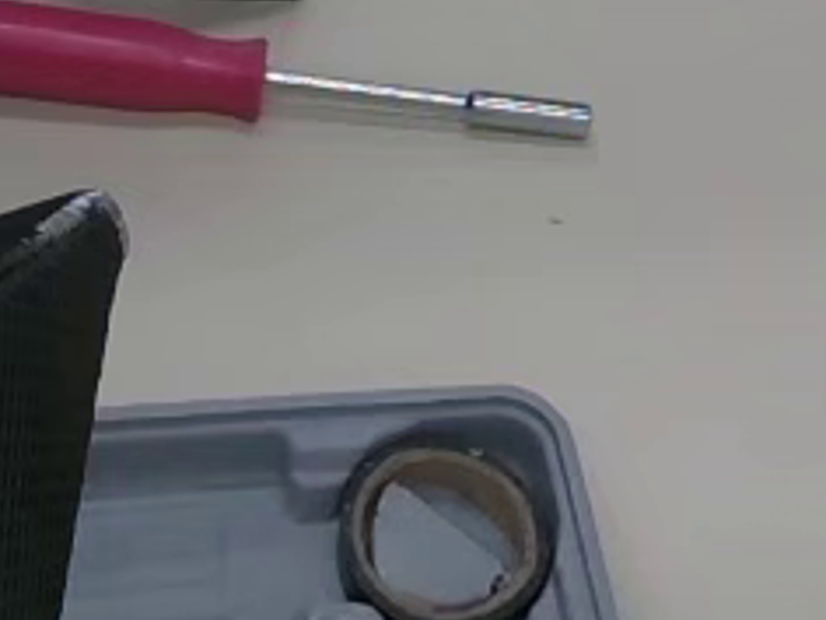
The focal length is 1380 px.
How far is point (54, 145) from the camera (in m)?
0.35
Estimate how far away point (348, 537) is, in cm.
26.8
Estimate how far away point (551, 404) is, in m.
0.31
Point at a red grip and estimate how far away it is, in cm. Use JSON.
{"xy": [22, 50], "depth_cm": 34.5}
